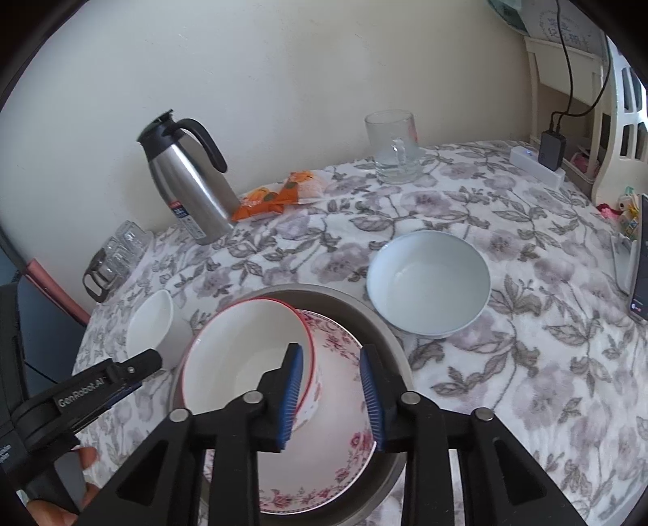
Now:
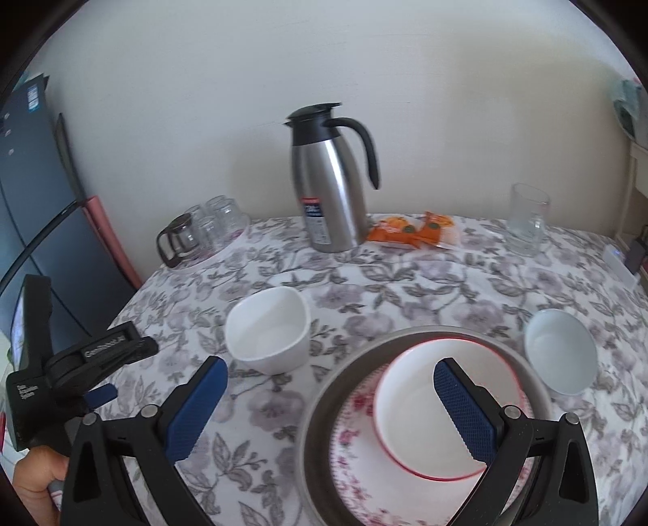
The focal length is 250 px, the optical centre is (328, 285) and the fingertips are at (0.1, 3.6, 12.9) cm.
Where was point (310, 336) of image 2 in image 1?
[192, 327]
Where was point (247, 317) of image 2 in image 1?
[145, 326]
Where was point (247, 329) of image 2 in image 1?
[151, 336]
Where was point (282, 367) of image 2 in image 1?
[171, 361]
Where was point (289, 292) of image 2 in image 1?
[164, 294]
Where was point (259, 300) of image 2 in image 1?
[147, 309]
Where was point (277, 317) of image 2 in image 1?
[163, 318]
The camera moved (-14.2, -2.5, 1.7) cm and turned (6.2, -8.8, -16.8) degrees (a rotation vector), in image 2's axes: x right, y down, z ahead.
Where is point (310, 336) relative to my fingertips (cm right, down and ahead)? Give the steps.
Match in image 1: (192, 327)
Lens distortion: too large to triangulate
Estimated depth ≈ 29.4 cm
Right of the camera ≈ -2.2 cm
Down from the camera ≈ 6.2 cm
Offset = (right, down, depth) − fingertips = (-2.2, 6.2, 29.4) − (0.1, 3.6, 12.9) = (-2.3, 2.6, 16.5) cm
Between the fingers? no
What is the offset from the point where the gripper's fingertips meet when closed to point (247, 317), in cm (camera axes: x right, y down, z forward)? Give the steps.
Match in image 1: (145, 326)
Lens distortion: too large to triangulate
Estimated depth ≈ 33.4 cm
Right of the camera ≈ -11.3 cm
Down from the camera ≈ 4.5 cm
Offset = (right, down, depth) − fingertips = (-11.3, 4.5, 33.4) − (0.1, 3.6, 12.9) = (-11.4, 0.9, 20.5) cm
Between the fingers? no
